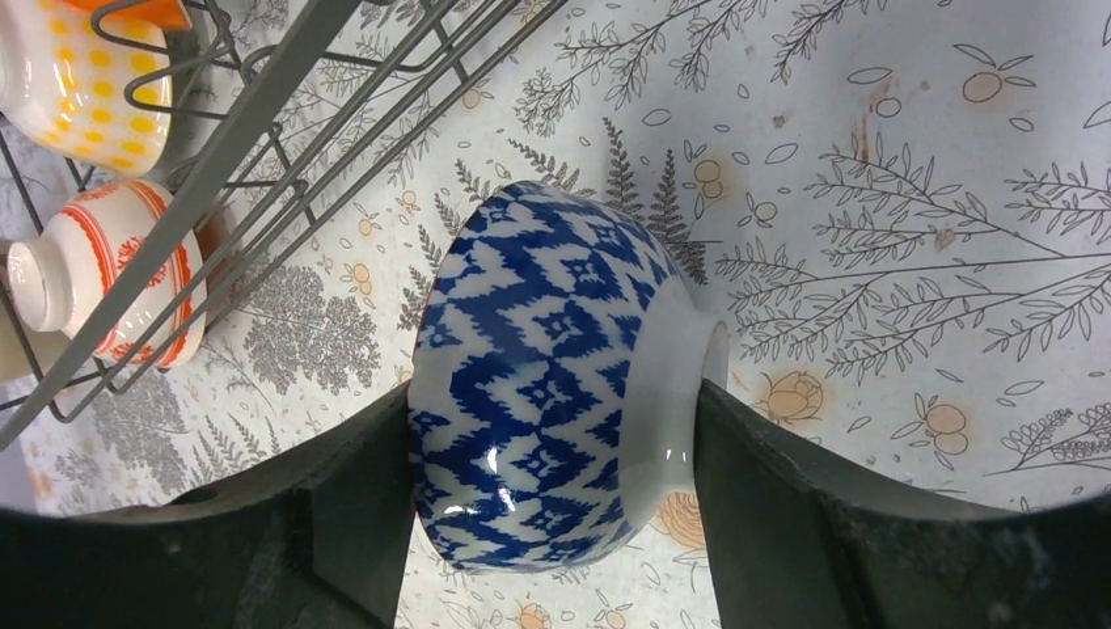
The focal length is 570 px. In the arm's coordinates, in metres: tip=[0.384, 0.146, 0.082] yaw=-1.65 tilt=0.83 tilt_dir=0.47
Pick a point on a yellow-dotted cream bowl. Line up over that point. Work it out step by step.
Yellow-dotted cream bowl: pixel (67, 71)
Spot straight below the gripper: (557, 390)
Gap right in the image ≈ -0.283 m
Gap up in the image ≈ 0.116 m
Image right, in the arm's axes = (cos(yaw), sin(yaw)) = (cos(-1.65), sin(-1.65)) = (-0.079, -0.997)
Image up, in the arm's axes = (-sin(yaw), cos(yaw)) = (0.997, -0.079)
Move = gap right × image right + gap up × image up = -0.283 × (-0.079, -0.997) + 0.116 × (0.997, -0.079) = (0.138, 0.273) m
New position = tip + move = (0.384, 0.146) + (0.138, 0.273) = (0.522, 0.419) m
Distance to move = √(0.138² + 0.273²) = 0.306 m
Lined up already (within 0.02 m)? 0.306 ≥ 0.02, so no
